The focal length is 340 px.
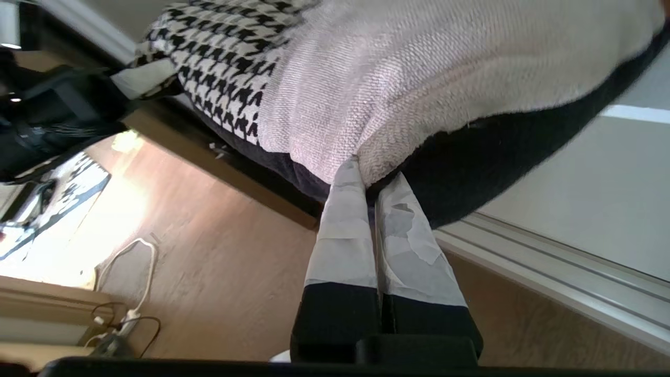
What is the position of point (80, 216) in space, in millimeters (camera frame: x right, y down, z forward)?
(-1821, 186, 2380)

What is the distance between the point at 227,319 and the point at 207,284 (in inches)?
8.13

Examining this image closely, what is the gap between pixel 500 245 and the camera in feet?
2.237

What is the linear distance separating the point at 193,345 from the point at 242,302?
0.282 metres

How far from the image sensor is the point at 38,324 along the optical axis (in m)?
1.411

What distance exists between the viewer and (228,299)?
1240 mm

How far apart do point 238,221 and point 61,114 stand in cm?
100.9

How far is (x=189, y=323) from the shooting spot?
51.82 inches

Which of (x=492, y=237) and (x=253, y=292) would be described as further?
(x=253, y=292)

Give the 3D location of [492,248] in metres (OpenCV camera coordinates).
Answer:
(0.322, 0.119, 0.688)

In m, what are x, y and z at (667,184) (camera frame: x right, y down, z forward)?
(0.562, -0.010, 0.561)

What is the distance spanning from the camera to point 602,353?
58.5cm

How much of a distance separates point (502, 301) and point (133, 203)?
202.5 centimetres

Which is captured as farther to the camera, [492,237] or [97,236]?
[97,236]

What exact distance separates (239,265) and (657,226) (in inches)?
46.01

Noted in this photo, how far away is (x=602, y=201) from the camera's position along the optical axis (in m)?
0.605

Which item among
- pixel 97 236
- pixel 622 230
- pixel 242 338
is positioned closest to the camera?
pixel 622 230

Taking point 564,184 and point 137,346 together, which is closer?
point 564,184

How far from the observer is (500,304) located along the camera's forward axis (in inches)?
27.57

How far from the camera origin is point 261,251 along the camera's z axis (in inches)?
48.08

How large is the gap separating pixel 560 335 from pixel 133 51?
88.5 cm

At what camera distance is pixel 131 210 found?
1.981 metres

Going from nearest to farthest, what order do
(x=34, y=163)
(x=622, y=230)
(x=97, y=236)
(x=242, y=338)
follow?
(x=34, y=163), (x=622, y=230), (x=242, y=338), (x=97, y=236)
